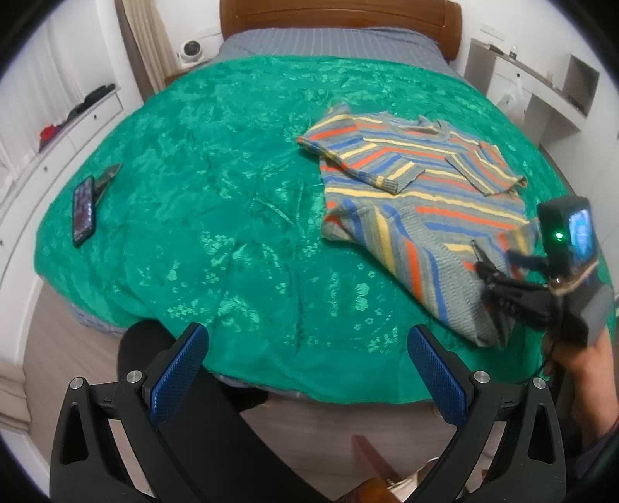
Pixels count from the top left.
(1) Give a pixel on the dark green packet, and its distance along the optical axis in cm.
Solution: Can't see any dark green packet.
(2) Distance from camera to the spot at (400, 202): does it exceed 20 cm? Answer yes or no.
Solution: Yes.
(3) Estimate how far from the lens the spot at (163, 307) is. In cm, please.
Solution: 23.1 cm.
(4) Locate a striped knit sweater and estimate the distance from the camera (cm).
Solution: (418, 185), 29.3 cm
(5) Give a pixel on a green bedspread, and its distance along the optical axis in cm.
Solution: (231, 185), 31.5 cm
